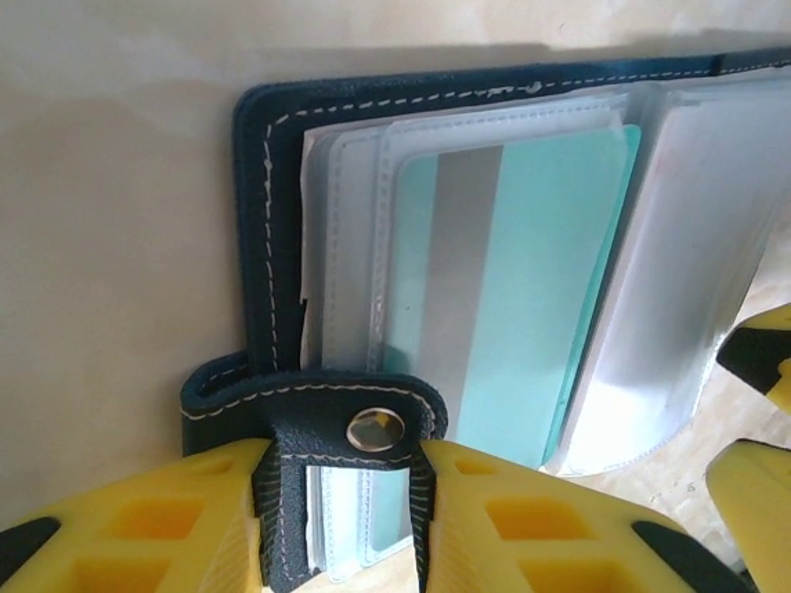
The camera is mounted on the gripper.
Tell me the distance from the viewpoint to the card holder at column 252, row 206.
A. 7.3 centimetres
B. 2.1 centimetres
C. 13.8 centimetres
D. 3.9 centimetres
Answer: A. 7.3 centimetres
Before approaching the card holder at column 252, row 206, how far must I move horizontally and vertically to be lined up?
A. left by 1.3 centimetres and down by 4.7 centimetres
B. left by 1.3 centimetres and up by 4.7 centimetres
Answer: B. left by 1.3 centimetres and up by 4.7 centimetres
